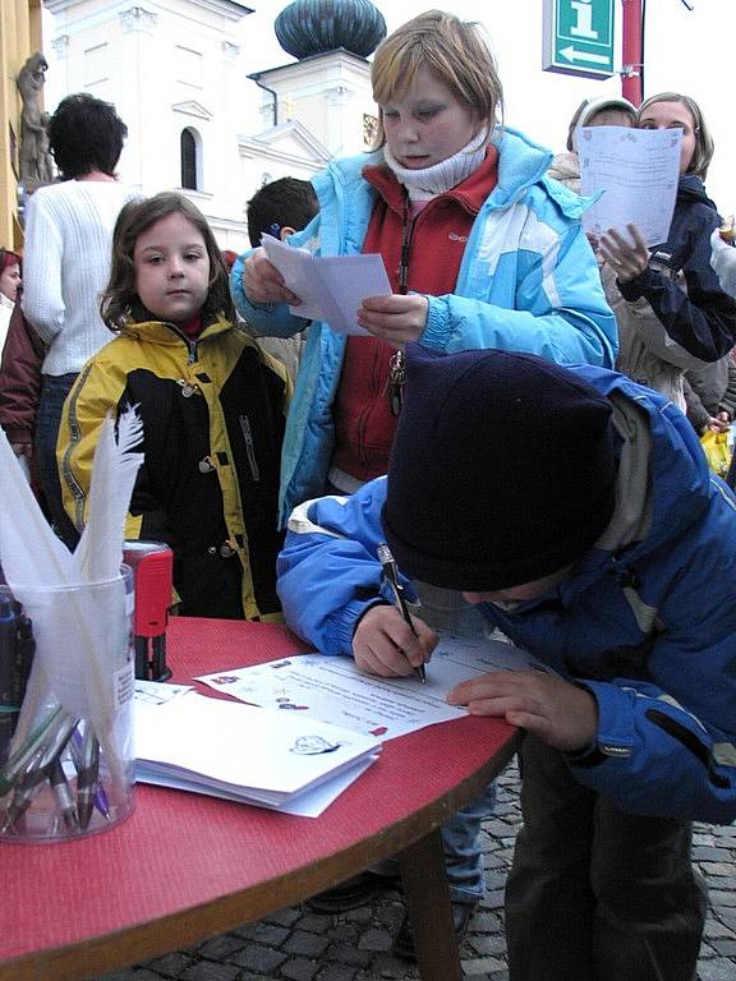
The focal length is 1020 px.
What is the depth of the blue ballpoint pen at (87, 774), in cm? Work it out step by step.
Edges: (76, 729), (85, 831)
True size across the view ≈ 8.2 cm
Size in pixels = √((85 − 76)² + (831 − 729)²) = 102 px
Depth = focal length × true size / size in pixels = 1020 × 8.2 / 102 = 82.0 cm
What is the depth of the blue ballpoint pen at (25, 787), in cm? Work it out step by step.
Edges: (41, 748), (5, 836)
True size across the view ≈ 7.5 cm
Size in pixels = √((41 − 5)² + (836 − 748)²) = 95 px
Depth = focal length × true size / size in pixels = 1020 × 7.5 / 95 = 80.5 cm
